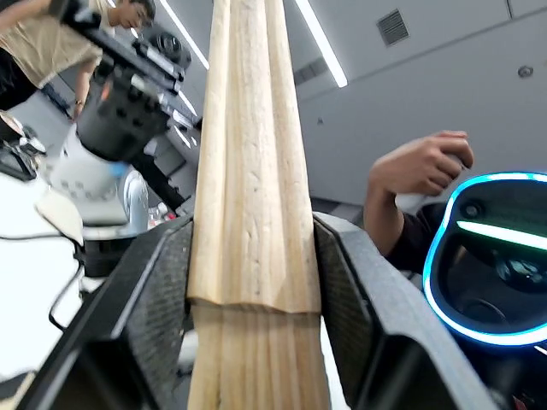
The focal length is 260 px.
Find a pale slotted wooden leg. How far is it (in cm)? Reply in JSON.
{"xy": [253, 285], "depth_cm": 7.6}
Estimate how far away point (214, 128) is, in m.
0.104
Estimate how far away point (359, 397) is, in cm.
6.1
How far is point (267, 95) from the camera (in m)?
0.113
